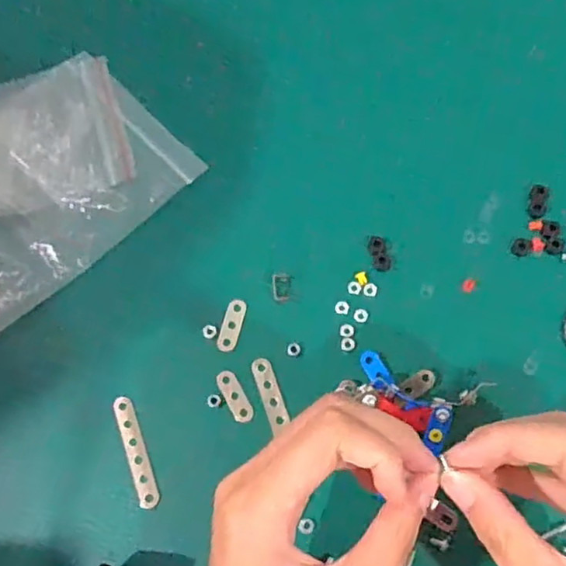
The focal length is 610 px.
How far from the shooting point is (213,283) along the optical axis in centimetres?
36.9

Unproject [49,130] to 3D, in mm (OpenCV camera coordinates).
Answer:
(-134, -87, 374)

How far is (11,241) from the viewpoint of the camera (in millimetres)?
360

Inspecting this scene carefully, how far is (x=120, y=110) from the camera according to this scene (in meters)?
0.378

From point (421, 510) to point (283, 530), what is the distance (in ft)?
0.181

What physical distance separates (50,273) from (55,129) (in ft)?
0.282

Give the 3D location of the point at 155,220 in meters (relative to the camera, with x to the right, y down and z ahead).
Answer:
(-0.072, -0.034, 0.359)

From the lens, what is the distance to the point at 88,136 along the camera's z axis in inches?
14.63

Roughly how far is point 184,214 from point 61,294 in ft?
0.267

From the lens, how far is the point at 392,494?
0.204 m

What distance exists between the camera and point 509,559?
0.665 feet

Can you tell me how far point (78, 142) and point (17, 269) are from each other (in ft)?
0.266

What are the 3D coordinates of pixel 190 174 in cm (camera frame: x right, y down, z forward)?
(-5.2, -6.2, 36.4)

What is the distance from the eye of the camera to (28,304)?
347mm

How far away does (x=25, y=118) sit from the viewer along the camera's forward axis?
376mm

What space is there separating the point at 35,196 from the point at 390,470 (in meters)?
0.263

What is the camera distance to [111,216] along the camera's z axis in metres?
0.358

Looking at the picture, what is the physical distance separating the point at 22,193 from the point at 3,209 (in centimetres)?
1.4
